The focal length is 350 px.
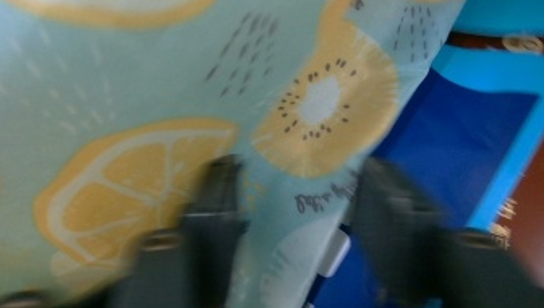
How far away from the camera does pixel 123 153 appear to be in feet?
0.318

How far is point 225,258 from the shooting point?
3.01 inches

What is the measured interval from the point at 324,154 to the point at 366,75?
0.026m

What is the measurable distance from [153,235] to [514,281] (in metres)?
0.065

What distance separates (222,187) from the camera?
0.274ft

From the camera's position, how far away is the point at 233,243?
76 millimetres

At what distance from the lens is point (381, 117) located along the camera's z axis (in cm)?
10.5

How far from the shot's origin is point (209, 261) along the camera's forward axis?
7.6 centimetres

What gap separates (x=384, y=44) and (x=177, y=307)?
91 millimetres

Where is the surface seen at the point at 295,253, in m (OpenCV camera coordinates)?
(0.008, 0.035, 0.122)

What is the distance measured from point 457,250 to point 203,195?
53 mm

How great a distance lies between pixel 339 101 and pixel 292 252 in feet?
0.180

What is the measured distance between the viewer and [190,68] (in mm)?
95

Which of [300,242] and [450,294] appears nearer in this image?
[450,294]

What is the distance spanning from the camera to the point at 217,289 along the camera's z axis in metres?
0.077

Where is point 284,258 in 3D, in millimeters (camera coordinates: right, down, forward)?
(4, 37, 123)

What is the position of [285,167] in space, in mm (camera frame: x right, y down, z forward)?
(5, 5, 122)

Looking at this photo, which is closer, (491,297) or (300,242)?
(491,297)

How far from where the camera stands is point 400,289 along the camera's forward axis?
0.245 ft

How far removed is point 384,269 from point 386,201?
1.5cm
